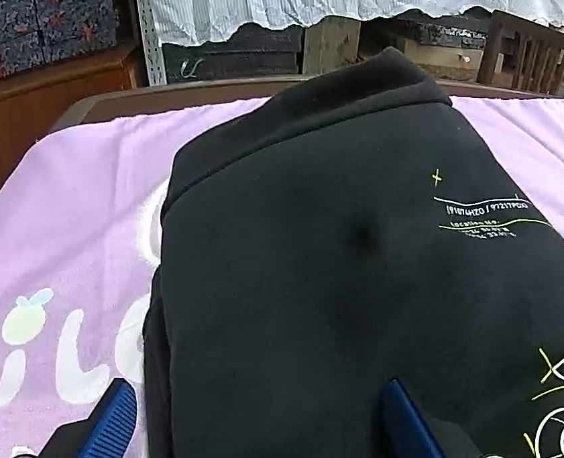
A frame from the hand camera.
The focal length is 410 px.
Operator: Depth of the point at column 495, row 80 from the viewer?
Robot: 101.4 cm
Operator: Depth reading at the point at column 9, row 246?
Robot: 26.0 cm
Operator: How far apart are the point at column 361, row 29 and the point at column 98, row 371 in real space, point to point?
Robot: 122.0 cm
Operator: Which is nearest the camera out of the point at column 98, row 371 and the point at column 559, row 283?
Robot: the point at column 559, row 283
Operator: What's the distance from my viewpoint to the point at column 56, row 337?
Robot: 20.2 cm
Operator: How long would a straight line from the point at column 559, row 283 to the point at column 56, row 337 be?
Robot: 24.3 cm
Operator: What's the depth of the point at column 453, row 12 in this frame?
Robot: 98.5 cm
